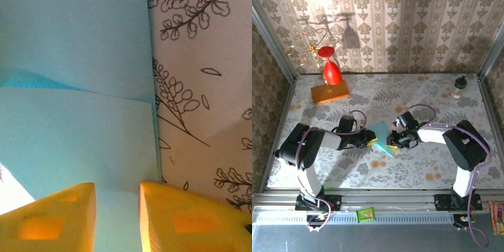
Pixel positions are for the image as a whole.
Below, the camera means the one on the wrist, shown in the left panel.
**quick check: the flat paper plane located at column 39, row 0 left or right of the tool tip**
Left

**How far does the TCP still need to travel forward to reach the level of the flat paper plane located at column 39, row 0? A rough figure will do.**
1 inch

